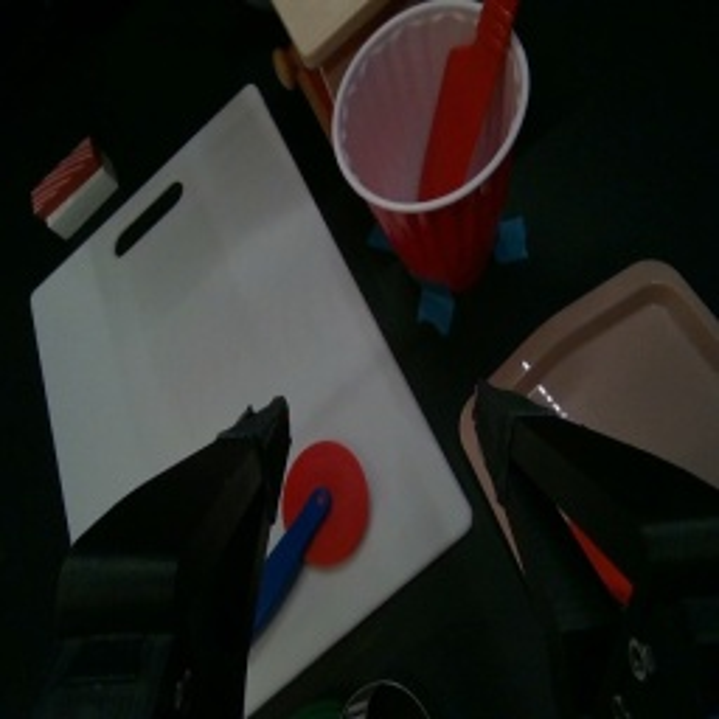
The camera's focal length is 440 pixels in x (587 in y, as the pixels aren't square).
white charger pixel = Not in view.
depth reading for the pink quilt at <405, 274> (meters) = No pink quilt in this image.
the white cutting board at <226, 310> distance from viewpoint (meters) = 0.357
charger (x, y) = No charger in this image.
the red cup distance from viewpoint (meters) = 0.280
